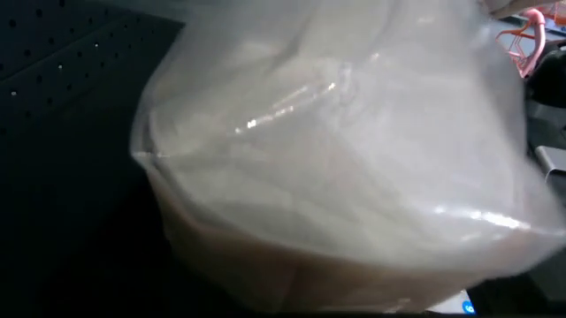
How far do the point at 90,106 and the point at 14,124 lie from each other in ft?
0.218

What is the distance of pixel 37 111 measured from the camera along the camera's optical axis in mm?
277

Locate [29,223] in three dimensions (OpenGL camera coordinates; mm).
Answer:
(-190, -42, -221)

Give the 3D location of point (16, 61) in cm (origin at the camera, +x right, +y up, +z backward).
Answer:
(-22.7, 9.1, -25.0)

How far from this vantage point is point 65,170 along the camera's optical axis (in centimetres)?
25.6

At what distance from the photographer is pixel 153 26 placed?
0.395 m

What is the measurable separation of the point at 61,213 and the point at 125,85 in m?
0.174

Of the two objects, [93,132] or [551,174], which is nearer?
[93,132]

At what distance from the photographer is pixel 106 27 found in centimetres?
32.8

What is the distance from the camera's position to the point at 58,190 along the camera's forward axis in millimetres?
244

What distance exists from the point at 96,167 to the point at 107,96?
10.3cm

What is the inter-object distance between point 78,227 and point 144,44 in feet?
0.860

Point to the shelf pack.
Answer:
(336, 168)

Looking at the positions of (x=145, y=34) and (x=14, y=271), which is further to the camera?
(x=145, y=34)

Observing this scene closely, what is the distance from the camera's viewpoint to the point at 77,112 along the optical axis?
301mm

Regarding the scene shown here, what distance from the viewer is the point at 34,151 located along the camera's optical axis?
26.0 centimetres

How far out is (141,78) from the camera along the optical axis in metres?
0.359

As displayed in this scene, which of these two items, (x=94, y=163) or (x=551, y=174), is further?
(x=551, y=174)
